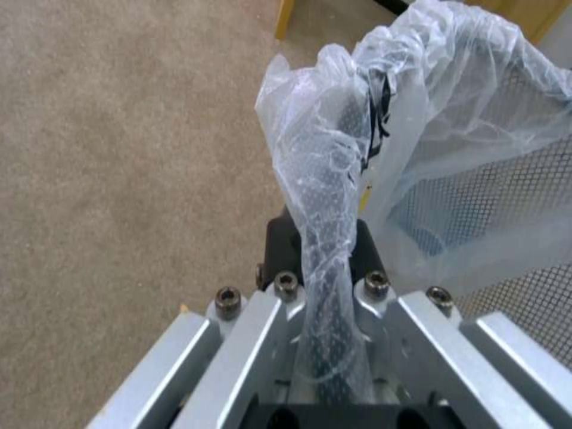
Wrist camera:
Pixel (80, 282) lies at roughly thirty-five centimetres from the camera.
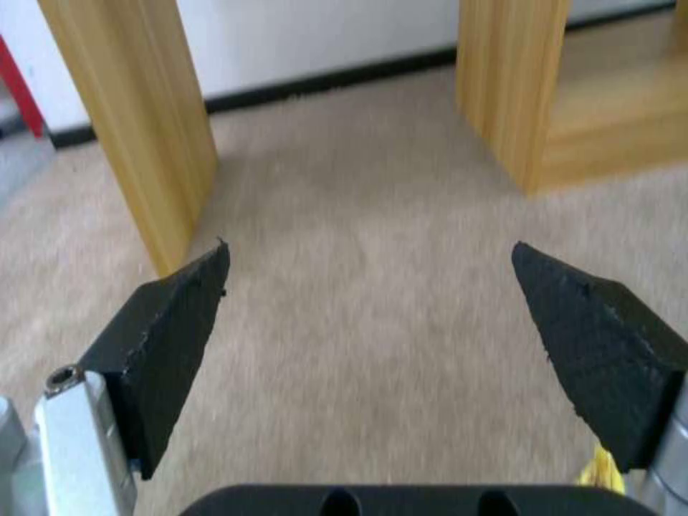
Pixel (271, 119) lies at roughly one hundred four centimetres from the camera.
